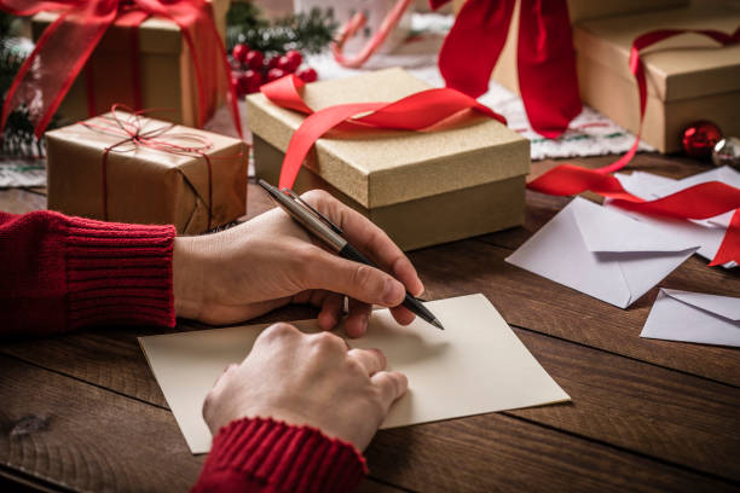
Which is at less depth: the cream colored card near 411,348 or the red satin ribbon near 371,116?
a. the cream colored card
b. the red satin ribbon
a. the cream colored card
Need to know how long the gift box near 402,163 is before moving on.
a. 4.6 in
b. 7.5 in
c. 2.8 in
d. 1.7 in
b. 7.5 in
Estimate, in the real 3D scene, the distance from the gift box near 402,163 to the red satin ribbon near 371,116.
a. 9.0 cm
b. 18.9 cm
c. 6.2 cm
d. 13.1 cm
c. 6.2 cm
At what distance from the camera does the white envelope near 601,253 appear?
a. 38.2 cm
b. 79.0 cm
b. 79.0 cm
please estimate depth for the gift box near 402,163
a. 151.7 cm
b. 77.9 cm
b. 77.9 cm
